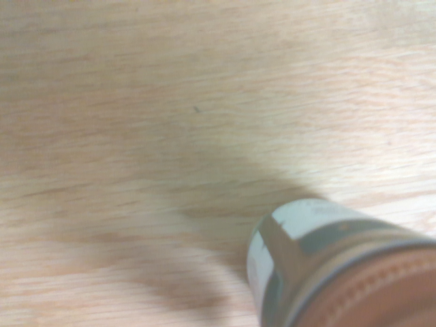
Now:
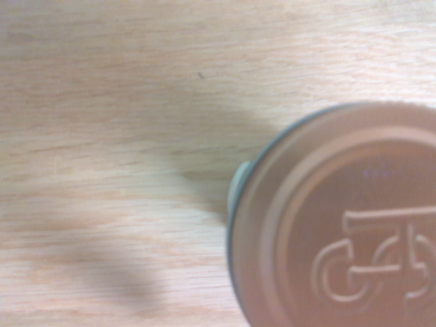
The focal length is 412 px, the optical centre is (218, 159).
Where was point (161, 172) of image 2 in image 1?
[160, 211]
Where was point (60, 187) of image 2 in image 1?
[56, 231]
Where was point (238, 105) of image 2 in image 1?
[237, 139]
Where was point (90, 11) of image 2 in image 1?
[78, 47]
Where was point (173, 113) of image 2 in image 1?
[169, 149]
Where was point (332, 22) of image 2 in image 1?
[331, 48]
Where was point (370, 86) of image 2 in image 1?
[372, 113]
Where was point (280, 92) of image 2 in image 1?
[279, 123]
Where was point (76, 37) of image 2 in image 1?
[65, 75]
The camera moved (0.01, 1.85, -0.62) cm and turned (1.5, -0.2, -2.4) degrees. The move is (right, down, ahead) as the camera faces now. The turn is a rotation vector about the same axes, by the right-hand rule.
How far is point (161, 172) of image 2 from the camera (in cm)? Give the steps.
Match in image 1: (160, 211)
Lens distortion: small
Corrected for the turn = (160, 211) rotated by (-1.5, 0.2, 2.4) degrees = (159, 220)
Disparity in y = 220 - 172 = 48 px
Pixels from centre = 220 - 159 = 61 px
Depth = (focal length * move down - pixels from centre * move ahead) / disparity = (412 * 1.85 - 61 * (-0.62)) / 48 = (762.2 - (-37.82)) / 48 = 800.02 / 48 = 16.7 cm
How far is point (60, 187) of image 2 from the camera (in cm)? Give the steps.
Match in image 1: (56, 231)
Lens distortion: small
Corrected for the turn = (56, 231) rotated by (-1.5, 0.2, 2.4) degrees = (54, 235)
Disparity in y = 235 - 187 = 48 px
Pixels from centre = 235 - 159 = 76 px
Depth = (focal length * move down - pixels from centre * move ahead) / disparity = (412 * 1.85 - 76 * (-0.62)) / 48 = (762.2 - (-47.12)) / 48 = 809.32 / 48 = 16.9 cm
